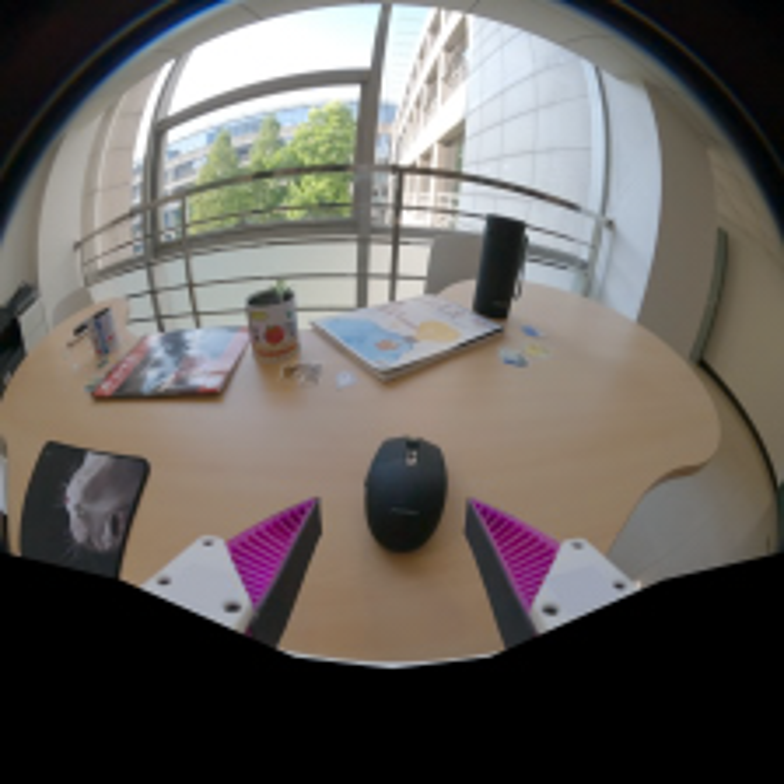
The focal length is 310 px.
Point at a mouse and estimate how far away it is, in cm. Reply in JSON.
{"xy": [407, 477], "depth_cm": 22.0}
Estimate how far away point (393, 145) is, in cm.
130.1
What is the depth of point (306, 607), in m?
0.164
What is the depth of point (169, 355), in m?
0.401
